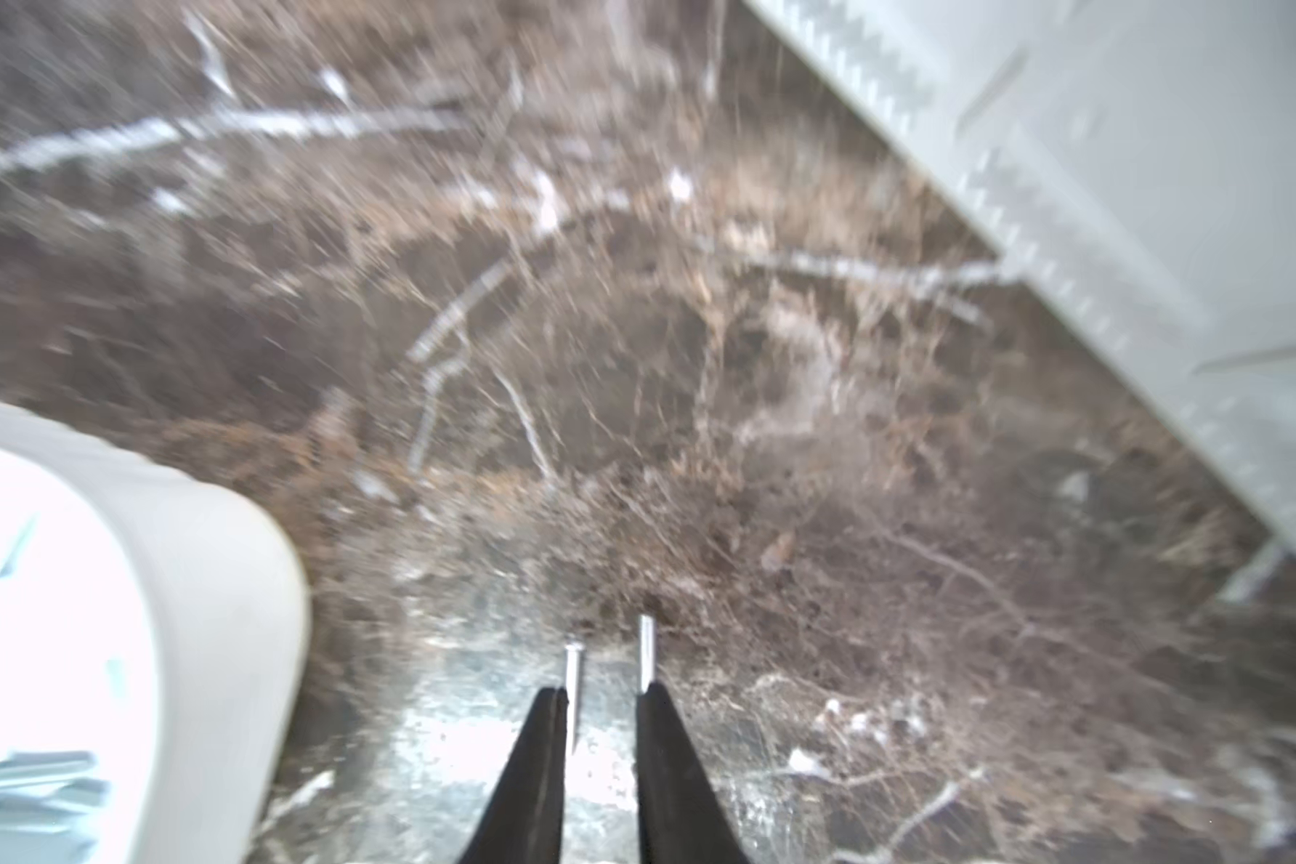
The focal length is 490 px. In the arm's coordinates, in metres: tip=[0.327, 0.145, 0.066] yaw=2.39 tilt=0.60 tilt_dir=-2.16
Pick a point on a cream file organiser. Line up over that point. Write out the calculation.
Cream file organiser: pixel (1108, 190)
Going straight down, the gripper lands at: (596, 717)
Gap right in the image ≈ 0.114 m
Gap up in the image ≈ 0.105 m
Image right, in the arm's axes = (cos(yaw), sin(yaw)) = (cos(2.39), sin(2.39)) = (-0.731, 0.683)
Image up, in the arm's axes = (-sin(yaw), cos(yaw)) = (-0.683, -0.731)
Move = gap right × image right + gap up × image up = 0.114 × (-0.731, 0.683) + 0.105 × (-0.683, -0.731) = (-0.155, 0.001) m
Goal = tip + move = (0.327, 0.145) + (-0.155, 0.001) = (0.172, 0.146) m
Length of the move = √((-0.155)² + 0.001²) = 0.155 m
Lined up before the move (within 0.02 m)? 0.155 ≥ 0.02, so no
